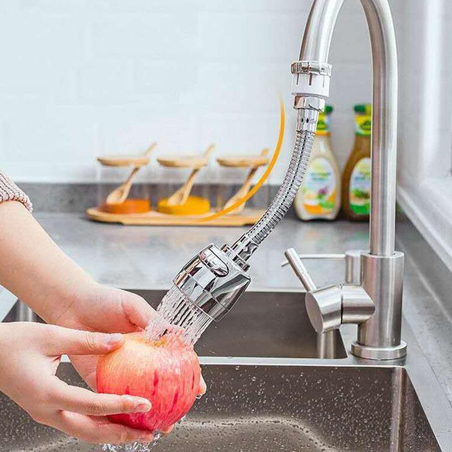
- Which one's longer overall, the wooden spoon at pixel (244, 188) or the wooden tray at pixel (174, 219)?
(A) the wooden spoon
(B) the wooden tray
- B
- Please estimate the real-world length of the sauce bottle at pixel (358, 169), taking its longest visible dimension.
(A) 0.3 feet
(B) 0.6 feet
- B
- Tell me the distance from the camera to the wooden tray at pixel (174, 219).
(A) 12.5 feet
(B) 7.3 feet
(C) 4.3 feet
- B
